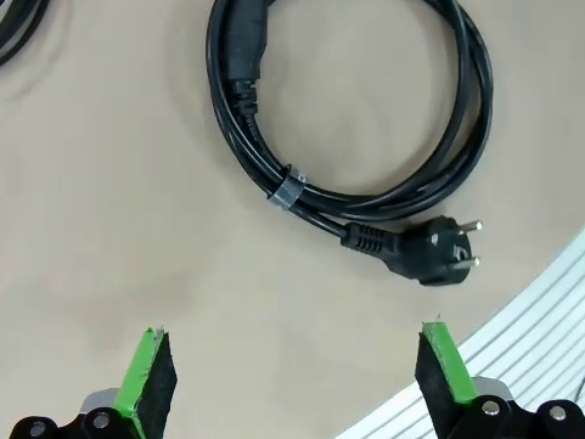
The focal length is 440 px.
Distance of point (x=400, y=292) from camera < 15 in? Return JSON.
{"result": true}
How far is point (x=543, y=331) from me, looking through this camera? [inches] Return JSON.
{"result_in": 18.7}
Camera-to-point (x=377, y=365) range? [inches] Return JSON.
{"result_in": 10.6}
